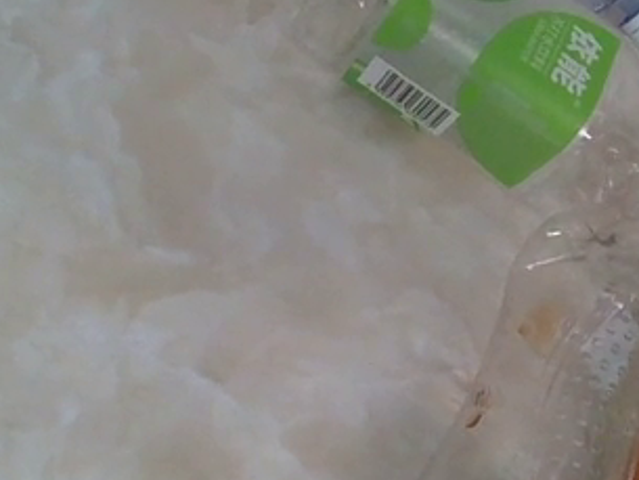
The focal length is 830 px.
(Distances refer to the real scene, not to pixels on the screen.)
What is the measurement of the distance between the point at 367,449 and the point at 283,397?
0.032 m

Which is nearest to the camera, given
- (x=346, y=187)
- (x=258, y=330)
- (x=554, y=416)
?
(x=554, y=416)

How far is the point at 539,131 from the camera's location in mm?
264

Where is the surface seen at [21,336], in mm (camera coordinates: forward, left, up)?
(235, 84, -27)

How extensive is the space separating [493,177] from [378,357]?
86 millimetres

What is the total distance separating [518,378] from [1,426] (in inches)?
5.69

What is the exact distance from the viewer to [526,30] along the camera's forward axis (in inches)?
10.25

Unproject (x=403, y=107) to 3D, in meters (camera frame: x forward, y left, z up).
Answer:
(0.284, -0.029, 0.045)

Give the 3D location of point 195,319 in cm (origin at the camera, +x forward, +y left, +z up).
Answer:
(25.4, 3.8, -2.4)

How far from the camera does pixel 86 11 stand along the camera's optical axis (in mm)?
274

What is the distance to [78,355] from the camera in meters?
0.238

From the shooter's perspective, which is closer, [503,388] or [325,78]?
[503,388]

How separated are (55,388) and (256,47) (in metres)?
0.134

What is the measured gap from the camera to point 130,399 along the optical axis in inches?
9.42

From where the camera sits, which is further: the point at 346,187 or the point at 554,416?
the point at 346,187

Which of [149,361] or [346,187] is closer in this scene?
[149,361]

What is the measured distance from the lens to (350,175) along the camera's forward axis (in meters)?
0.288

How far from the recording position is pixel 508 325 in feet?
0.824

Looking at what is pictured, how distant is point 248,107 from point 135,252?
0.065 meters

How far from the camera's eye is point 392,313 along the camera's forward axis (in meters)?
0.276

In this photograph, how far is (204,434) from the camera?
24.3 cm

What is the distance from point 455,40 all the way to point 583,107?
4.7cm

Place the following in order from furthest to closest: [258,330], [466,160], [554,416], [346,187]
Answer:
[466,160] > [346,187] > [258,330] > [554,416]
